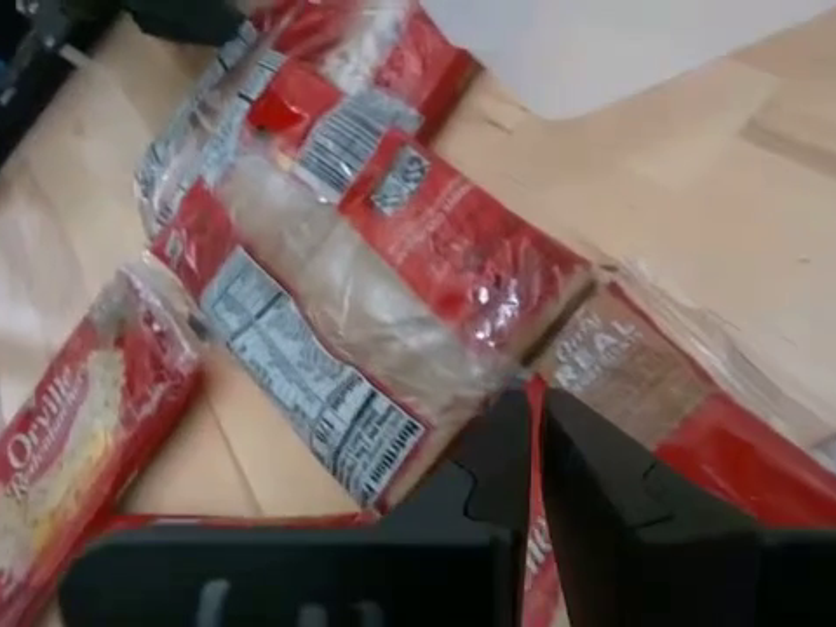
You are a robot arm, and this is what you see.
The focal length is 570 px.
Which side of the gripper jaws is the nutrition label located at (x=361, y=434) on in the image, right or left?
left

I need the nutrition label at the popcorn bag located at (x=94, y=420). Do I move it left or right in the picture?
left

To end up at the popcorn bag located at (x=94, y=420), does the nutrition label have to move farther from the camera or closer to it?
farther

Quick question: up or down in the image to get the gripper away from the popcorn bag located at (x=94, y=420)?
up

